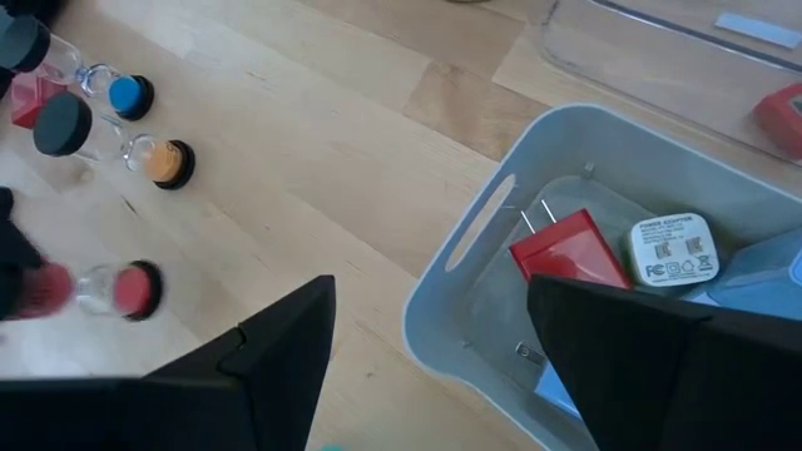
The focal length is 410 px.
1. With x right, y down, z forward as the camera axes, give the position of the white adapter relative to the gripper's fingertips in inches.
(4.5, -0.3, 3.1)
